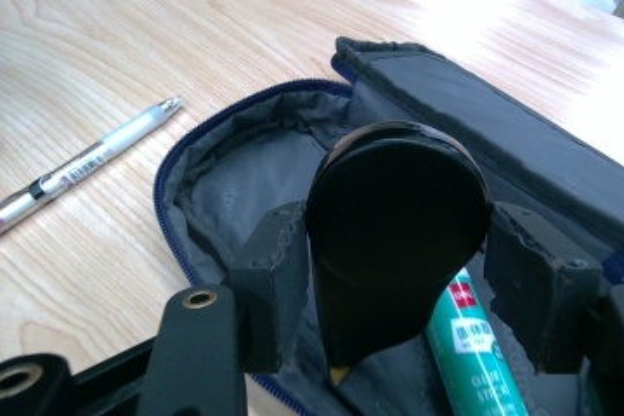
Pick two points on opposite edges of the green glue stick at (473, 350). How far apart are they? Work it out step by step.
Physical size ≈ 2.4 cm
Edges: (437, 366), (497, 341)
Size in pixels = √((497 − 437)² + (366 − 341)²) = 65 px
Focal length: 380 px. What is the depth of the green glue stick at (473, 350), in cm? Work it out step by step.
Distance = focal length × physical size ÷ size in pixels = 380 × 2.4 ÷ 65 = 14.0 cm
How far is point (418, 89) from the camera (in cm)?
20.3
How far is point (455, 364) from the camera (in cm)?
13.8
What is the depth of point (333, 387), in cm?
13.5
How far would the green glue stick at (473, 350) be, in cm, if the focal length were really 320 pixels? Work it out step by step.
Distance = focal length × physical size ÷ size in pixels = 320 × 2.4 ÷ 65 = 11.8 cm
